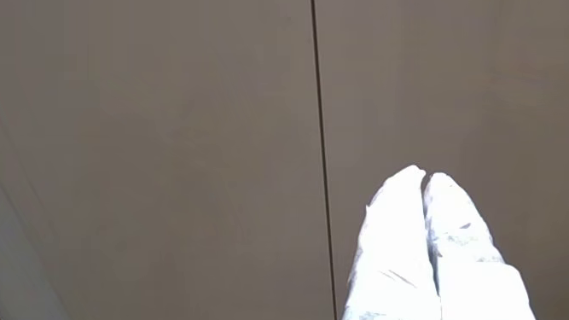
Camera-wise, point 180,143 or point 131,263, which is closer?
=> point 180,143
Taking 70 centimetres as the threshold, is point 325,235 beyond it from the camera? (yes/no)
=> yes
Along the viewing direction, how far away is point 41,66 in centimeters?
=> 78.2 centimetres
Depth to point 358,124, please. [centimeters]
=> 73.2 centimetres
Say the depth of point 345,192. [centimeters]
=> 80.5 centimetres
